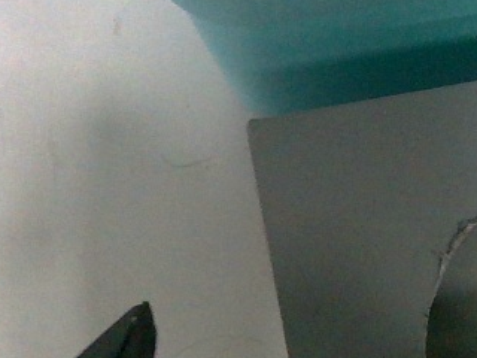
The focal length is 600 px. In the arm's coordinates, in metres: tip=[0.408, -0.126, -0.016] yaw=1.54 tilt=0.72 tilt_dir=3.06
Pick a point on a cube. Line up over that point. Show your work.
Cube: pixel (365, 266)
Spot straight below the gripper: (341, 311)
Gap right in the image ≈ 0.002 m
Gap up in the image ≈ 0.007 m
Image right, in the arm's axes = (cos(yaw), sin(yaw)) = (cos(1.54), sin(1.54)) = (0.031, 1.000)
Image up, in the arm's axes = (-sin(yaw), cos(yaw)) = (-1.000, 0.031)
Move = gap right × image right + gap up × image up = 0.002 × (0.031, 1.000) + 0.007 × (-1.000, 0.031) = (-0.007, 0.002) m
Target = tip + move = (0.408, -0.126) + (-0.007, 0.002) = (0.401, -0.124) m
Length of the move = √((-0.007)² + 0.002²) = 0.007 m
Lined up before the move (within 0.02 m)? 0.007 < 0.02, so yes
